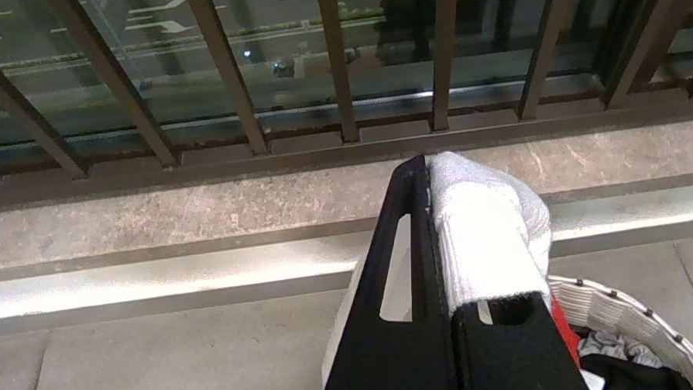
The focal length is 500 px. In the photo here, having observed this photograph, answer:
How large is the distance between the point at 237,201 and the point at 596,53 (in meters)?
0.57

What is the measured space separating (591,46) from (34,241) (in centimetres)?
80.3

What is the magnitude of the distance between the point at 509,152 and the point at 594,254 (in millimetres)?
302

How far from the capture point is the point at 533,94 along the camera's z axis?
0.69 meters

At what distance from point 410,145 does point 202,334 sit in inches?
18.39

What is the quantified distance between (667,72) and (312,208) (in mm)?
573

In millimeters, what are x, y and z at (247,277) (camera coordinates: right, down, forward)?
(-156, 132, 820)

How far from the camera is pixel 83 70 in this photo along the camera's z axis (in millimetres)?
667

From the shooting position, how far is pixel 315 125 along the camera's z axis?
763 millimetres

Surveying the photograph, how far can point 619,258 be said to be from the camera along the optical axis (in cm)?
87.8

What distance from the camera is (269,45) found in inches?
25.69

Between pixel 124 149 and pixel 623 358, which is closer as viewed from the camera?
pixel 623 358

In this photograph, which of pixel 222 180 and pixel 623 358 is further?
pixel 222 180

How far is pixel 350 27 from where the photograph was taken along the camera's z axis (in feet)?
2.08

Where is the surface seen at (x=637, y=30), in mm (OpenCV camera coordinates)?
(373, -211, 612)

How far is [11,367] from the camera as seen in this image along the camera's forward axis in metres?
0.86

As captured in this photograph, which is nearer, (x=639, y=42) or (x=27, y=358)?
(x=639, y=42)

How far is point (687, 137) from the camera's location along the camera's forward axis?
2.347ft

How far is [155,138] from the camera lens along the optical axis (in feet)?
2.42

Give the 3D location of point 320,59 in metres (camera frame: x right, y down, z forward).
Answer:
(-0.033, -0.179, 0.669)

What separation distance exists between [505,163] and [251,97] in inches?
15.01
